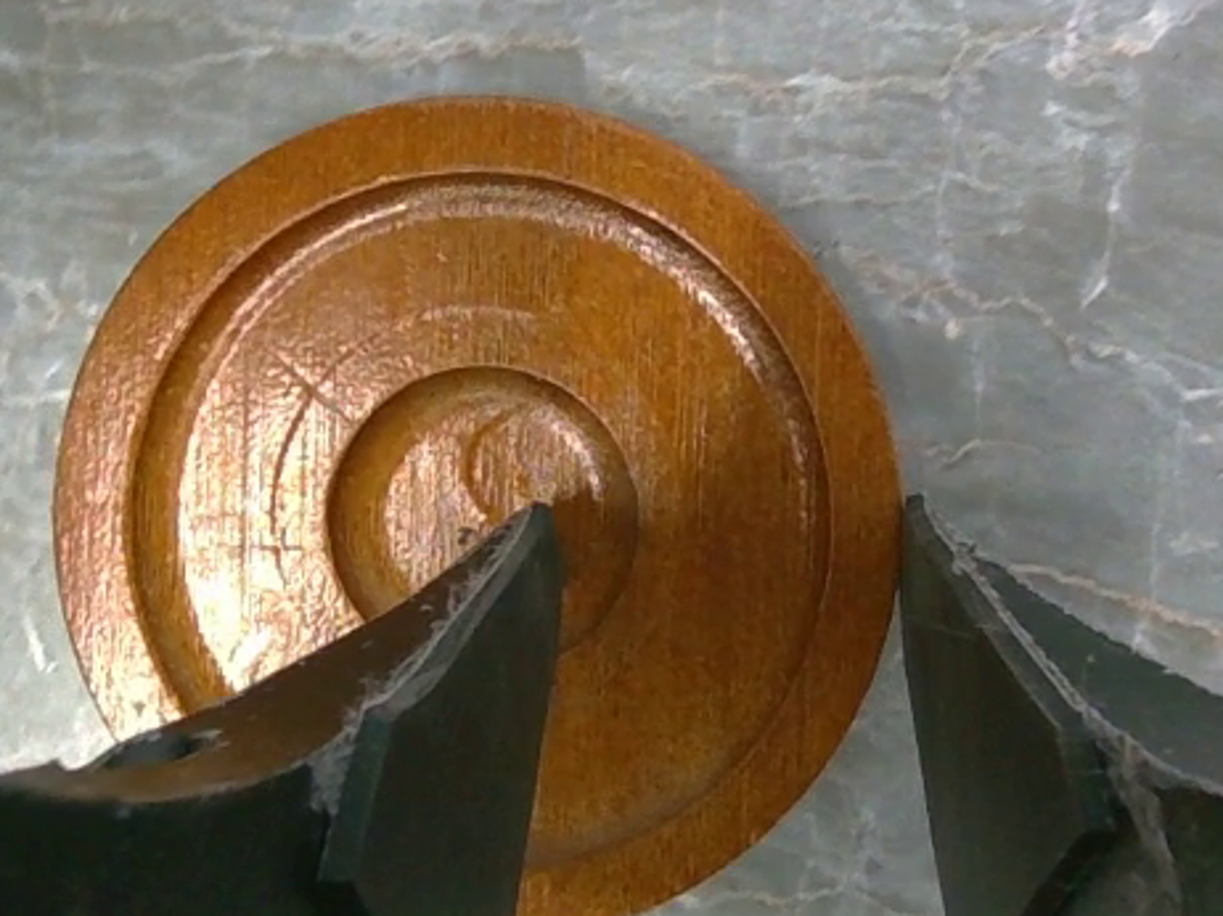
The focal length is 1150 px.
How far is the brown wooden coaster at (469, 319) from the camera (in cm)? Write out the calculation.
True size ≈ 11.0 cm
Edge pixels: (115, 301), (869, 676)
Size in pixels = √((869 - 115)² + (676 - 301)²) = 842 px
Distance = focal length · true size / size in pixels = 1150 · 11.0 / 842 = 15.0 cm
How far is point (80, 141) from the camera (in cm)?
15.7
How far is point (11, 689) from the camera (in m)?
0.158
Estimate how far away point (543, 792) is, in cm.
14.9
